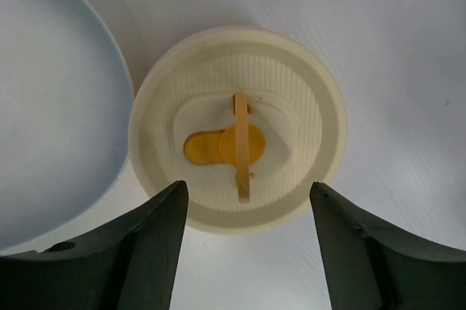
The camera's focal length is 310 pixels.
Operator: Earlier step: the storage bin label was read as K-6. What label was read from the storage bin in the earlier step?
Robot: K-6
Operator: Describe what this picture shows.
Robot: A robot gripper's two dark fingers are over a pale surface holding a round cream dish-like object with an orange strip and a yellow-orange shape in it, beside part of a bigger whitish dish on the left.
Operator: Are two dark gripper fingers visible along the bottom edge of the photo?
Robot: Yes, two dark fingers reach in from the bottom edge.
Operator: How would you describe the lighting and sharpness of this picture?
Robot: Dim and slightly blurry
Operator: Distance of the larger white oval dish at (48, 115) from the gripper fingertips? Round it.
Robot: roughly 14 cm
